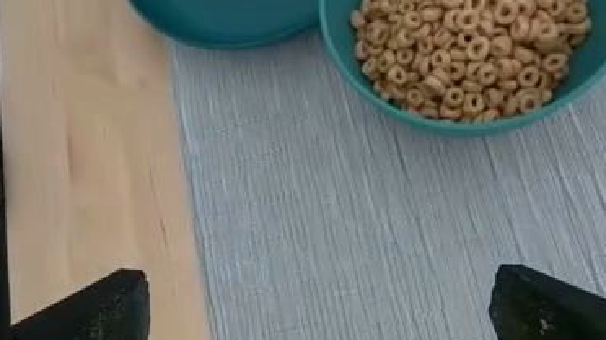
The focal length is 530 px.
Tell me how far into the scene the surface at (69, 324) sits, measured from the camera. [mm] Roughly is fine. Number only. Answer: 73
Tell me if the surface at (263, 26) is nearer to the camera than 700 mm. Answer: Yes.
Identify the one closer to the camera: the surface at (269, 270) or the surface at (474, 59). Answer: surface at (474, 59)
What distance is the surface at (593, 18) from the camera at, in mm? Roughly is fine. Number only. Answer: 283
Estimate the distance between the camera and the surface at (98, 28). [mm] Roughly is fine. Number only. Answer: 401
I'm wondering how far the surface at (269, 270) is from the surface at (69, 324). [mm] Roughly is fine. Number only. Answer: 253
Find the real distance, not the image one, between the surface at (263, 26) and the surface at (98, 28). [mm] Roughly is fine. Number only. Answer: 136
